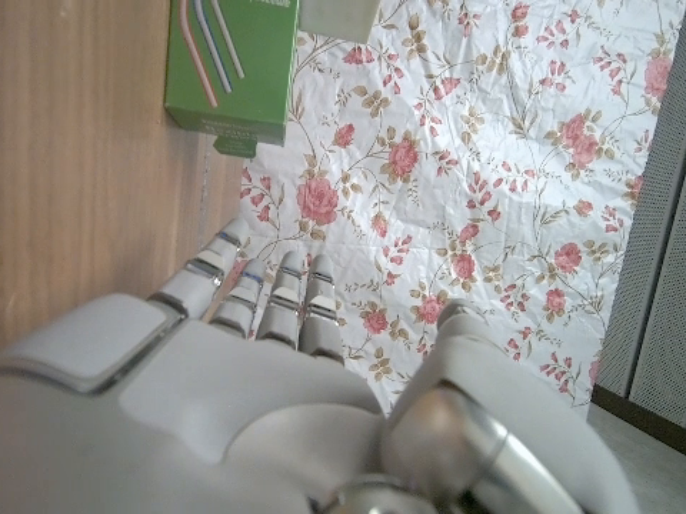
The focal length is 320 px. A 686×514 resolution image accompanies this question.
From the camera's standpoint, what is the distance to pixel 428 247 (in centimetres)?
65.4

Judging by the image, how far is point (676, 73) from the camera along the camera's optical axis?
1.37 m

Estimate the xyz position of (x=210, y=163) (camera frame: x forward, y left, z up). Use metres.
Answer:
(0.315, 0.137, 0.089)

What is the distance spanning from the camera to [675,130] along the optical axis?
1351 mm

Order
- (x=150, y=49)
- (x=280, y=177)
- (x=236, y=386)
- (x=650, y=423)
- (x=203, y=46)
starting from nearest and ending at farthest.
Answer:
(x=236, y=386)
(x=150, y=49)
(x=203, y=46)
(x=280, y=177)
(x=650, y=423)

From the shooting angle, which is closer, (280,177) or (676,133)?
(280,177)

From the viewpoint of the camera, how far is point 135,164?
0.16m

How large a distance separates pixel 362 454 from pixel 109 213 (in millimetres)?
147

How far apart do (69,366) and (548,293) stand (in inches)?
32.31

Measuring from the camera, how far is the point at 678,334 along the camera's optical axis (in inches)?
49.44

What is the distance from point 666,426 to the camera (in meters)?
1.23

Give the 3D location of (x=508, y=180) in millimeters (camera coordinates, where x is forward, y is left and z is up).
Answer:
(671, -317, 137)

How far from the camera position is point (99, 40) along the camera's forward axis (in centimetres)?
11.9

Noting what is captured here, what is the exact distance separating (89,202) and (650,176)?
1.82 meters

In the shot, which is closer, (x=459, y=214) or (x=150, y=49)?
(x=150, y=49)

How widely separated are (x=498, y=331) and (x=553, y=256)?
18.3 centimetres

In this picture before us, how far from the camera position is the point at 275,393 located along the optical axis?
0.216 ft

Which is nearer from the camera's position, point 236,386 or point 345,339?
point 236,386

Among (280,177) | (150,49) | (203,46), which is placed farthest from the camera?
(280,177)

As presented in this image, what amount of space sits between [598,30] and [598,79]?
81mm

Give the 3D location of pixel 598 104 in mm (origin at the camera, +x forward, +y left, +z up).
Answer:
(698, -492, 274)

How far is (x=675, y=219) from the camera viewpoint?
51.96 inches

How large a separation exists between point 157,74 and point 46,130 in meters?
0.10
